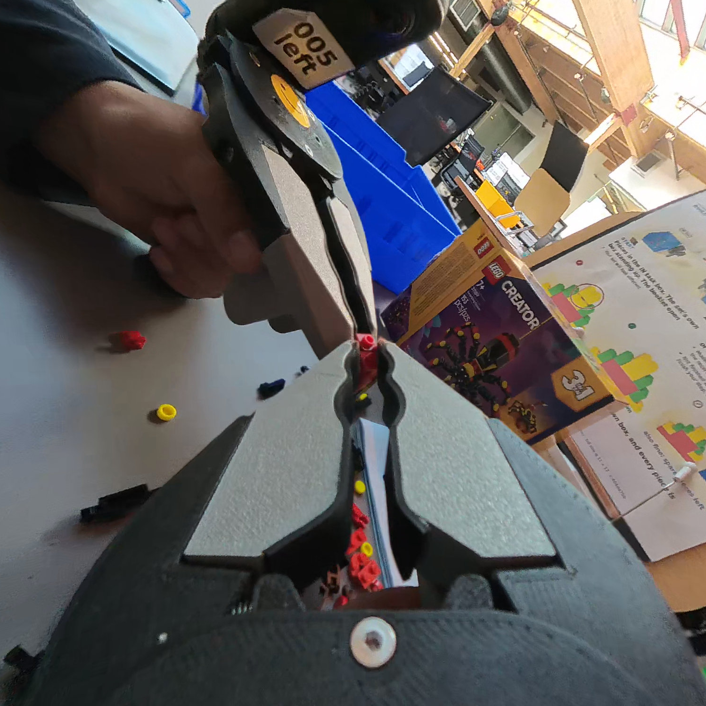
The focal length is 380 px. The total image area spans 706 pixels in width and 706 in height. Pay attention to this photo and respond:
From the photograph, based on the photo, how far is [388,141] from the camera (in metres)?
0.546

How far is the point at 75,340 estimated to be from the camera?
0.609ft

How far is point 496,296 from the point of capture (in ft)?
1.062

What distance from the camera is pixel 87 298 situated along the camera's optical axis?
205 millimetres

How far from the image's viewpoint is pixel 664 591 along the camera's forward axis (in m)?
0.262

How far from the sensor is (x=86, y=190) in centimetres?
22.1

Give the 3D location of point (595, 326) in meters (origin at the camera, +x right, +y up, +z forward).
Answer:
(0.240, 0.024, 0.365)

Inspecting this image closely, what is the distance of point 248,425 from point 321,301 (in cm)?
7.4

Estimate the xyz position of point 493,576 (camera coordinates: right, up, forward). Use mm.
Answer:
(23, -37, 58)

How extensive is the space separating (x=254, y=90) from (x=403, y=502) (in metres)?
0.173

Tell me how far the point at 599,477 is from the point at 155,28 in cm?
64.8

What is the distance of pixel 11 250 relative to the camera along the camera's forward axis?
0.195m

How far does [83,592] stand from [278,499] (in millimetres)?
32

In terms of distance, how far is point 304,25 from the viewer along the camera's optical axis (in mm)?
179

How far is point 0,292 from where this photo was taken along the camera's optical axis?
0.178 m

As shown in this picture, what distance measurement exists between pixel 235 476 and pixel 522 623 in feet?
0.187

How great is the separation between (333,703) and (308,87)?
250 mm

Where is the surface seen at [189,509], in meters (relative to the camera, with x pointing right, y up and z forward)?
(-0.031, -0.030, 0.071)
